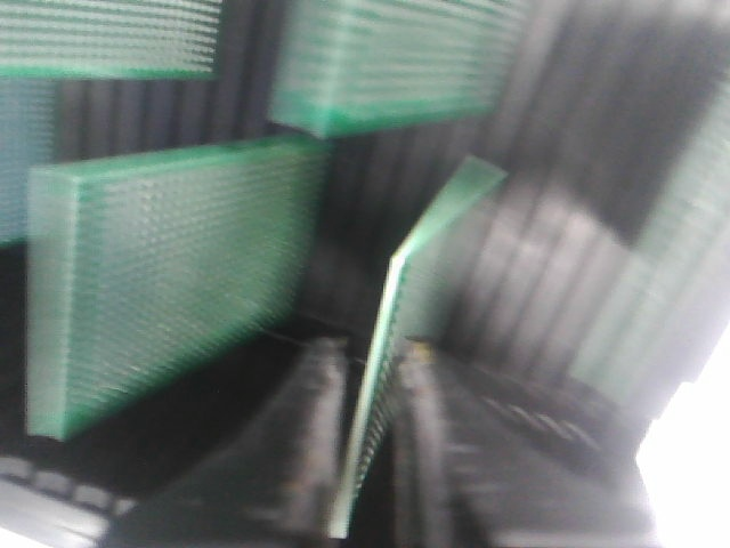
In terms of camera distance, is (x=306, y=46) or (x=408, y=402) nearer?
(x=408, y=402)

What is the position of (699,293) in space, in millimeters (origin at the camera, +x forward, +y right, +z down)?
(167, 99, 13)

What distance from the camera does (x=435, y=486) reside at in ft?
0.218

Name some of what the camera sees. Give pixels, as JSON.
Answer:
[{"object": "rack", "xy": [536, 263]}]

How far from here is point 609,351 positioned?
17.8 centimetres

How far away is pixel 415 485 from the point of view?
0.074 metres

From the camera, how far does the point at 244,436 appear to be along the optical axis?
0.081 m

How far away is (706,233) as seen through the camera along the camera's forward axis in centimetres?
16.1

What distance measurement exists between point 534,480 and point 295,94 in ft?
0.437

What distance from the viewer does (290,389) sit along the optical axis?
0.097m

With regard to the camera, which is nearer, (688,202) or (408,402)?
(408,402)

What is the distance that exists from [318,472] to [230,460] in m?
0.012

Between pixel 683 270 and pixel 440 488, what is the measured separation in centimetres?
13.3

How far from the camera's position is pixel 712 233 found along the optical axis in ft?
0.528

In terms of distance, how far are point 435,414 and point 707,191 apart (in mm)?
118

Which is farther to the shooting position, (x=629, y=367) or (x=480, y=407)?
(x=629, y=367)

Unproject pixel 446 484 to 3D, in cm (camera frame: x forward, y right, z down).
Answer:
(6.7, 1.0, 2.8)

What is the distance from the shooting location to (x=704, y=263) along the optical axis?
0.539 ft
